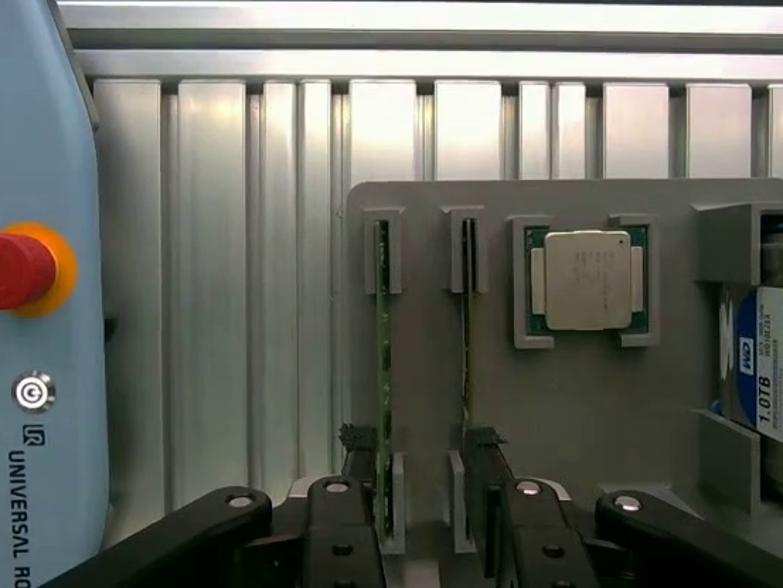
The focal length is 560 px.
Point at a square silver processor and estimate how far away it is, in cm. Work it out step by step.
Location: (586, 262)
Edge pixels: (588, 231), (588, 329)
Apparent size = 329 − 231 = 98 px
True size ≈ 4.2 cm
Distance from the camera = focal length × true size ÷ apparent size = 560 × 4.2 ÷ 98 = 24.0 cm
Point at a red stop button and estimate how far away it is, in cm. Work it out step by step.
Location: (7, 269)
Edge pixels: (8, 234), (8, 308)
Apparent size = 308 − 234 = 74 px
True size ≈ 2.7 cm
Distance from the camera = focal length × true size ÷ apparent size = 560 × 2.7 ÷ 74 = 20.4 cm
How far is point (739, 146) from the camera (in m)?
0.263
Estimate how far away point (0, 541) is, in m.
0.228
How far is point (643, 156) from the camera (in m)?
0.262
